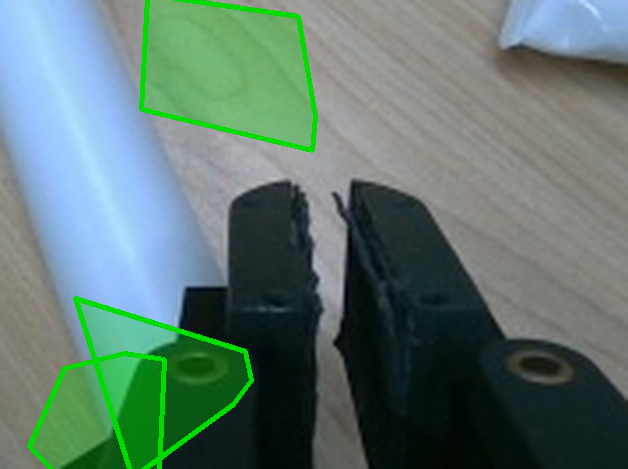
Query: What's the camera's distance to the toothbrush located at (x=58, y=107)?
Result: 5.2 inches.
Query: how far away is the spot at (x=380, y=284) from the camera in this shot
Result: 3.3 inches.
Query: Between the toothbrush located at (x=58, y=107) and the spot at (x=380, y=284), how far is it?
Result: 3.0 inches.
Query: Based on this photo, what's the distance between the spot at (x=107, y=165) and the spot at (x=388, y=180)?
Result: 2.0 inches.
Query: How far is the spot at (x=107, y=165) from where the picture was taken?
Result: 5.0 inches.
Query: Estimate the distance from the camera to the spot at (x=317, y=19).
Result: 6.1 inches.
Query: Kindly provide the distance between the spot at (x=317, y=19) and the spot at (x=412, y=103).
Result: 1.1 inches.
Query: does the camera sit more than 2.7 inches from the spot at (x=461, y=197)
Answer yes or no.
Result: Yes.
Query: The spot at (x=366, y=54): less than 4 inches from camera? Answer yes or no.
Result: No.
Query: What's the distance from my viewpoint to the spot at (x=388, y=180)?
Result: 5.6 inches.
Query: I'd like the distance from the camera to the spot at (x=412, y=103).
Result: 5.8 inches.
